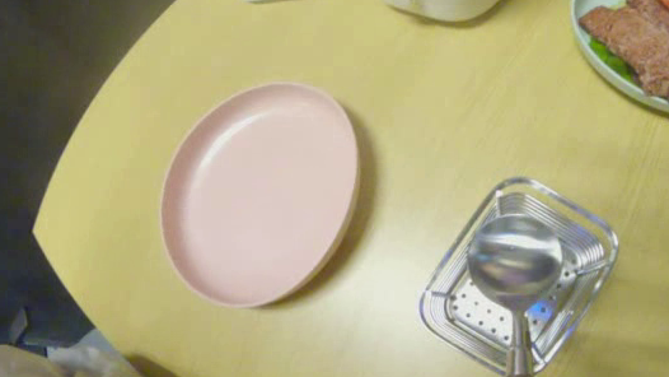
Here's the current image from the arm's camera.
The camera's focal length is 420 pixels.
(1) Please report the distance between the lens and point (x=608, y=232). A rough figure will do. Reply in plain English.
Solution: Roughly 0.25 m from the viewpoint.
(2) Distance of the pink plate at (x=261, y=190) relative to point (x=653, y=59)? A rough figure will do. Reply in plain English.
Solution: roughly 0.36 m
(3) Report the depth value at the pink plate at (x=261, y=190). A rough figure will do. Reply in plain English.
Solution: 0.39 m, roughly.
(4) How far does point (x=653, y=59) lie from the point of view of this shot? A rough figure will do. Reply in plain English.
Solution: Maybe 0.25 m.
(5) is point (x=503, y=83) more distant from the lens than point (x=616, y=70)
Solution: Yes.
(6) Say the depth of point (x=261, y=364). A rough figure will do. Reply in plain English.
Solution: Looks like 0.34 m.
